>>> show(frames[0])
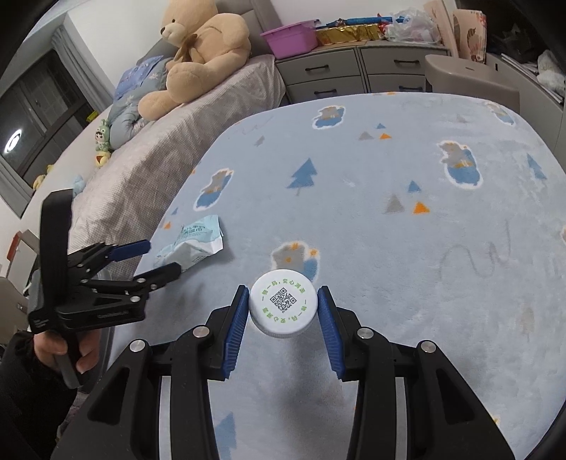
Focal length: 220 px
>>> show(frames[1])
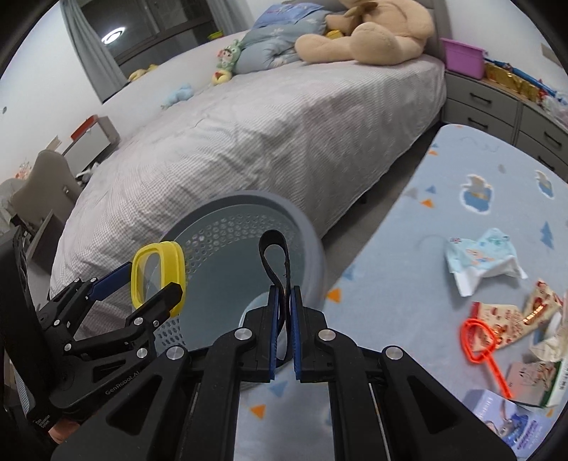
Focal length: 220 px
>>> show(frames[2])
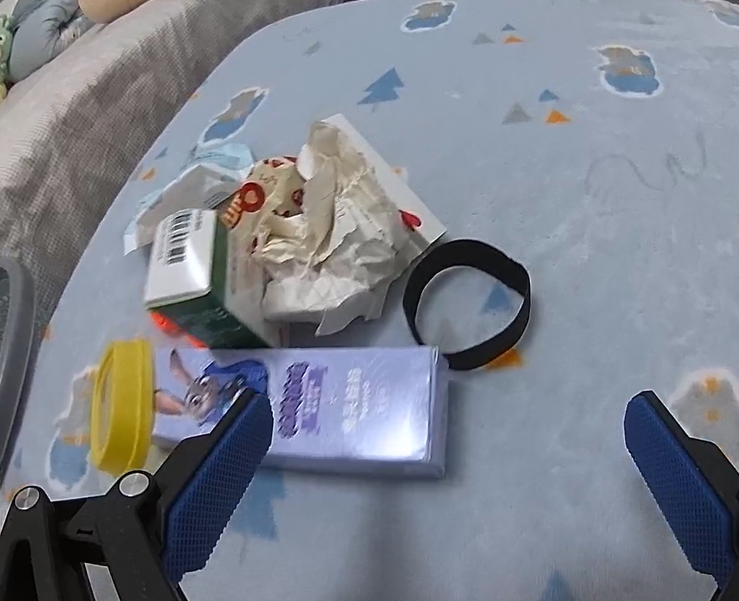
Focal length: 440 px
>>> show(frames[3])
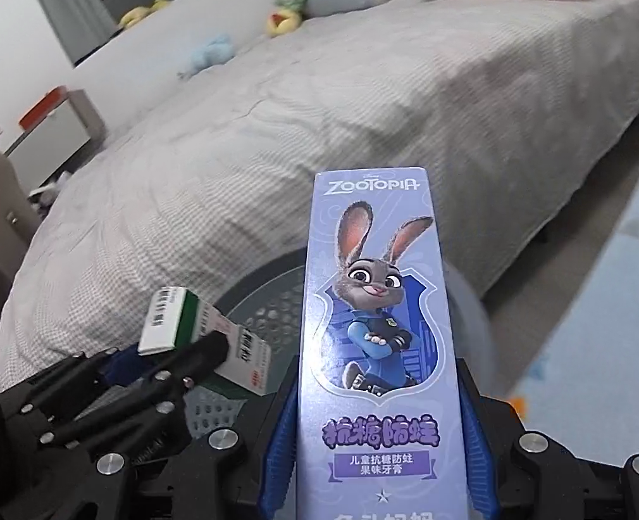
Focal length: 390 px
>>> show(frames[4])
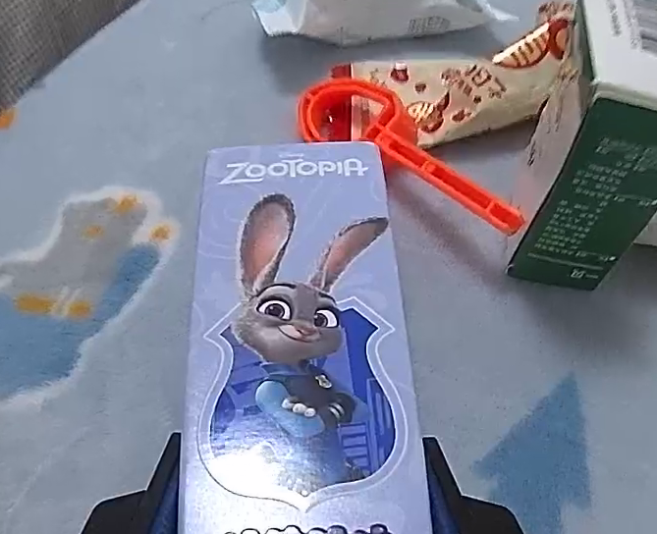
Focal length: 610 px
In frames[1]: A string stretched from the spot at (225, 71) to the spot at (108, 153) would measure 1.000 meters.
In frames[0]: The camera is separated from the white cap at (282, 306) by 0.112 meters.
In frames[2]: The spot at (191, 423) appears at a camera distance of 0.172 meters.
